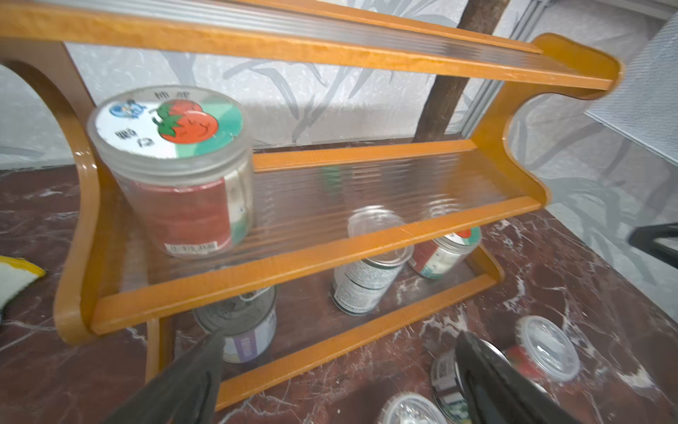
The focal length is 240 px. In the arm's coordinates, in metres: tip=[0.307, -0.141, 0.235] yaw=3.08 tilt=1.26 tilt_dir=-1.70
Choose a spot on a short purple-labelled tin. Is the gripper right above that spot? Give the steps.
Short purple-labelled tin: at (243, 330)
Where the gripper would land: (295, 417)
Error right in the picture ≈ -0.058 m
Error up in the picture ≈ 0.046 m
Picture right, in the arm's axes = (cos(yaw), sin(yaw)) = (cos(3.08), sin(3.08)) = (-0.998, 0.062)
Picture up, in the arm's axes = (-sin(yaw), cos(yaw)) = (-0.062, -0.998)
Move = error right × picture right + error up × picture up = -0.058 × (-0.998, 0.062) + 0.046 × (-0.062, -0.998) = (0.055, -0.050) m
Goal = tip + move = (0.307, -0.141) + (0.055, -0.050) = (0.362, -0.191) m
Length of the move = √(0.055² + (-0.050)²) = 0.074 m
Lined up (within 0.02 m)? 0.074 ≥ 0.02, so no
